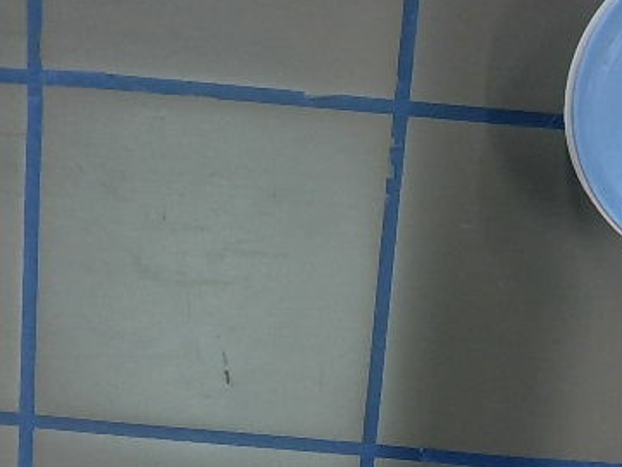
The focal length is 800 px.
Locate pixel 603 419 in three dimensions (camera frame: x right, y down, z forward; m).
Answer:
(0.207, 0.132, 0.549)

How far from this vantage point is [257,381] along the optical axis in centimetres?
56.5

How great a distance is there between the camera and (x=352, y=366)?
558 mm

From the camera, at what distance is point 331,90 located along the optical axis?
1.749 ft

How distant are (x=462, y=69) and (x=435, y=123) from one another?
39 mm

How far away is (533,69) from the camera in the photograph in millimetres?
522

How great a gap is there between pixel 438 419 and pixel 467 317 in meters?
0.076

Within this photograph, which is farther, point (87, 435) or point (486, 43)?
point (87, 435)

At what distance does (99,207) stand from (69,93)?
0.078 metres

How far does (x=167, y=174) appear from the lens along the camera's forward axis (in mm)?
548

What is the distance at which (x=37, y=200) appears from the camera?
0.557m

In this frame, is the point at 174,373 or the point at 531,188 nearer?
the point at 531,188

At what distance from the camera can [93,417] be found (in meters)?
0.578

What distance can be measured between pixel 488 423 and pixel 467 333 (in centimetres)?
6.7

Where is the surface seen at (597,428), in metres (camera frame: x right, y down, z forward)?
(0.202, 0.138, 0.551)

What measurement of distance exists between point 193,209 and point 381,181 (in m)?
0.129

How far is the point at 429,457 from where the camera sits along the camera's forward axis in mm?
563

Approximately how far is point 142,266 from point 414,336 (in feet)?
0.639

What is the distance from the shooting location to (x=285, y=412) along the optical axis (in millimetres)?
567

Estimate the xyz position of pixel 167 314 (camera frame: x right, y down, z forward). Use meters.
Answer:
(-0.099, 0.056, 0.563)
